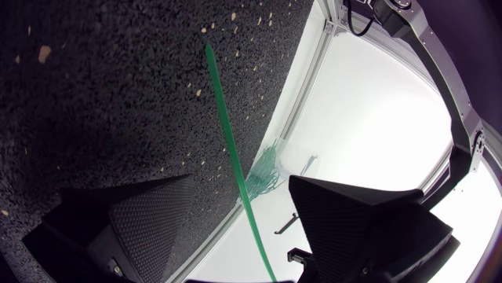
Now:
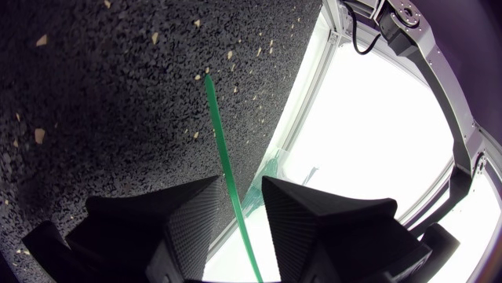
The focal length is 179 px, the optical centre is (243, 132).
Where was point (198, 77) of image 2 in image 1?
[204, 30]
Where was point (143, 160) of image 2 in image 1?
[145, 109]
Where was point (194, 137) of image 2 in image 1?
[197, 94]
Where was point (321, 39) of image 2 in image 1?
[316, 28]
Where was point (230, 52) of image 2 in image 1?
[234, 14]
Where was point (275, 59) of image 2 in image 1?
[274, 33]
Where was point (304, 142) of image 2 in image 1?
[302, 132]
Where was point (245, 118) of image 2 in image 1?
[246, 89]
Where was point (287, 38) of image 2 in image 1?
[285, 15]
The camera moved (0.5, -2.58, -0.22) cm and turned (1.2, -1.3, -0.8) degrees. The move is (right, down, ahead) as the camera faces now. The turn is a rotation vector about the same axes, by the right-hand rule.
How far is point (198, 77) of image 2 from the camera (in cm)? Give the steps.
In image 1: (204, 30)
Lens distortion: too large to triangulate
Estimated depth ≈ 9.0 cm
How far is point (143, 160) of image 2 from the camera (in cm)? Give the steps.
In image 1: (145, 109)
Lens distortion: too large to triangulate
Estimated depth ≈ 8.4 cm
